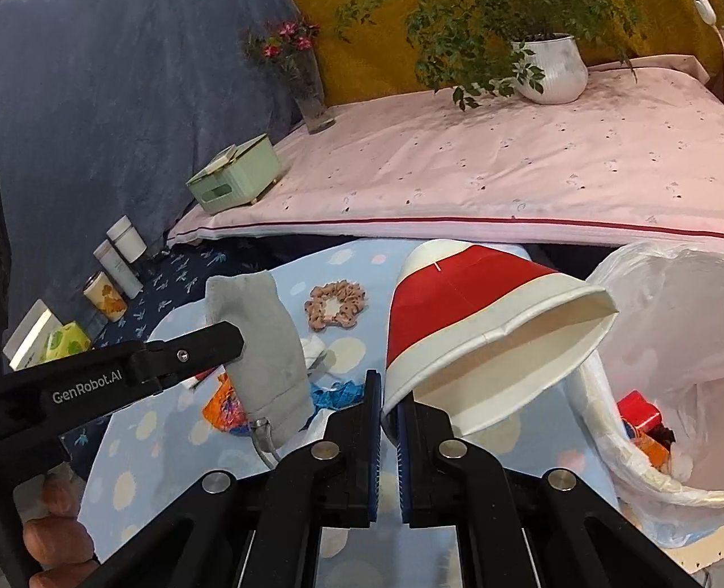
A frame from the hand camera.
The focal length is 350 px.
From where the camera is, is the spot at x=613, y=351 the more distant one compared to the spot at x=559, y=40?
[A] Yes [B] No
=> [B] No
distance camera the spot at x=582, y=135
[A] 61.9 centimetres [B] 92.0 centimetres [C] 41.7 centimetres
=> [C] 41.7 centimetres
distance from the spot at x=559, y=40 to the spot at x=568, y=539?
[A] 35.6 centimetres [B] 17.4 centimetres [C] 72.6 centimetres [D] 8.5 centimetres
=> [C] 72.6 centimetres
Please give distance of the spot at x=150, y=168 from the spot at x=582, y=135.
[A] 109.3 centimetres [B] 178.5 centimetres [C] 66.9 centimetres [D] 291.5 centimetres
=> [A] 109.3 centimetres
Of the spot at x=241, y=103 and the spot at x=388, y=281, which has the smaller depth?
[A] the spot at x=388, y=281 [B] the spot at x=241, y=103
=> [A] the spot at x=388, y=281
